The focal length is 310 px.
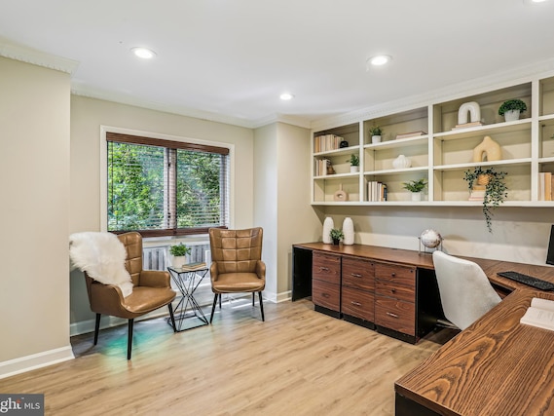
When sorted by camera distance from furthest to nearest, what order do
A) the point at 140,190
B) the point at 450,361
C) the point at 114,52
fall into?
1. the point at 140,190
2. the point at 114,52
3. the point at 450,361

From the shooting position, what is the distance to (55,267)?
2.64 metres

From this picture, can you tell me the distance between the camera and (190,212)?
4.00 meters

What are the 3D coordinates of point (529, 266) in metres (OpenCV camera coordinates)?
(2.21, 0.51, 2.68)

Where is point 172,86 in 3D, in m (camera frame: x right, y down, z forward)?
(-1.02, -1.20, 3.15)

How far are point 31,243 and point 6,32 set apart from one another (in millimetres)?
1500

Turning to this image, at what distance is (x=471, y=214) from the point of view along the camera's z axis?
317 centimetres

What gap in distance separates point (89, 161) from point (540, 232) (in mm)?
4353

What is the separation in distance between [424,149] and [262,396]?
2.96m

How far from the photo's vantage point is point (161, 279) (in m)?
3.22

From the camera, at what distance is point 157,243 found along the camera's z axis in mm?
3701

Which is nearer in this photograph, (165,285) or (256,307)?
(165,285)

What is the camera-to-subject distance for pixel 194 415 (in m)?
1.97

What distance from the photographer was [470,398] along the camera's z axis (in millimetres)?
839

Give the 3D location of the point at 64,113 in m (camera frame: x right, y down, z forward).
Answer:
(-1.74, -0.78, 2.65)

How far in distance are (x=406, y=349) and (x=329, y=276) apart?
3.68 ft

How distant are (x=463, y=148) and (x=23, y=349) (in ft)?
14.2

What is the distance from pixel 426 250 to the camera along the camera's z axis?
3438 mm

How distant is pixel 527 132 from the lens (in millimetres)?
2774

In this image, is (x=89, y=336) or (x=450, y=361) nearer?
(x=450, y=361)

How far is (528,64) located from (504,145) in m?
0.72

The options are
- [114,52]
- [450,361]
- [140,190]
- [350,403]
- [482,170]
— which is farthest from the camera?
[140,190]

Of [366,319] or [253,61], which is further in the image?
[366,319]
